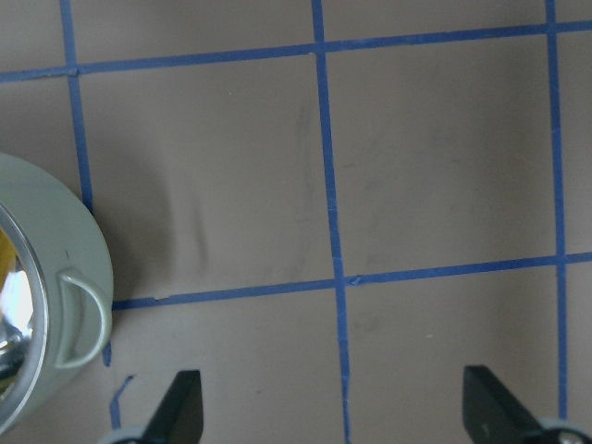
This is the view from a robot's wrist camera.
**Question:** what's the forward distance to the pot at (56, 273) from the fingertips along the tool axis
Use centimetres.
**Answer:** 15.3 centimetres

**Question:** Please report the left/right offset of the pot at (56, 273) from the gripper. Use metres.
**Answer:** 0.188 metres to the left

